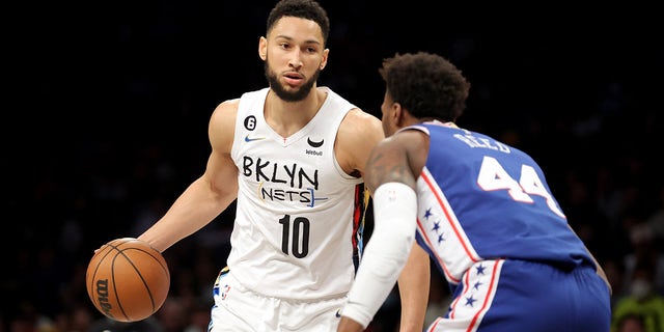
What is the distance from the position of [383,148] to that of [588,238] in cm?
1002

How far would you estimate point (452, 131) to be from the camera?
21.2 feet

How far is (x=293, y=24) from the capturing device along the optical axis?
8594mm

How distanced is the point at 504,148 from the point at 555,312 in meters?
0.88

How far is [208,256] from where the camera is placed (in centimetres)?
1808

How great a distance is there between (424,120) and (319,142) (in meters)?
1.93

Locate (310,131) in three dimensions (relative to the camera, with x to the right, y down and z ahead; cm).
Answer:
(-10, -16, 862)

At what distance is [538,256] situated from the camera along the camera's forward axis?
5.96 metres

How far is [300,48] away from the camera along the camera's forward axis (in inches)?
336

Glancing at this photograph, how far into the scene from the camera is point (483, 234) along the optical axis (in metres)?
6.05

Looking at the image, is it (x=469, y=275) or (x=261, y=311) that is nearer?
(x=469, y=275)

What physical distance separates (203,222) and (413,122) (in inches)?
116

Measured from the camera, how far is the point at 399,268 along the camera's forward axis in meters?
5.98

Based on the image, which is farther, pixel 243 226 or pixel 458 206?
pixel 243 226

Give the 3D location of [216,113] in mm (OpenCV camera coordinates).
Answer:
(-564, -255, 9164)

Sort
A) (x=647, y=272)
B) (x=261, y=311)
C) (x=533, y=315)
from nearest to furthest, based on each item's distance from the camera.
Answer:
(x=533, y=315) < (x=261, y=311) < (x=647, y=272)

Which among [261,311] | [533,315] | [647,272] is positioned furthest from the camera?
[647,272]

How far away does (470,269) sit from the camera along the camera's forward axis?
6.06 metres

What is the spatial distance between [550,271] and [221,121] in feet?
11.1

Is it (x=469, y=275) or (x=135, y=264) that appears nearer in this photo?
(x=469, y=275)

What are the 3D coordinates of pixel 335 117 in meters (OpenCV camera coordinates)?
(0.02, -0.22, 8.67)

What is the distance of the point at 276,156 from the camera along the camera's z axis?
8.63 meters

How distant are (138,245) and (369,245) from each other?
3.06 m
